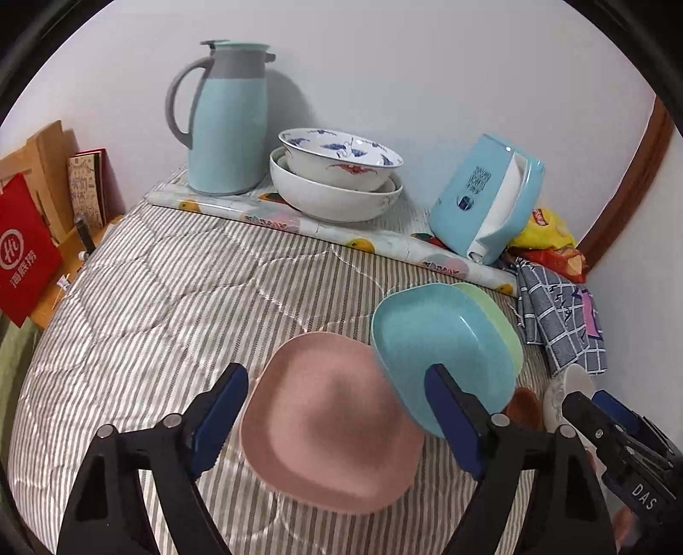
Query: For this photo, is the spot at <351, 283> or the spot at <335, 430> closer to the camera?
Result: The spot at <335, 430>
Query: The spot at <397, 140> to the spot at <259, 172>, how far? A rough figure will do.
Result: 24 centimeters
Query: depth of the spot at <397, 317>
A rough figure will do.
Result: 23 centimeters
Query: Which sits in front relative to the camera, the spot at <407, 92> or the spot at <397, 140>?
Result: The spot at <407, 92>
Query: Looking at this photo, what's the depth of the spot at <228, 421>? A rough figure will do.
Result: 8 centimeters
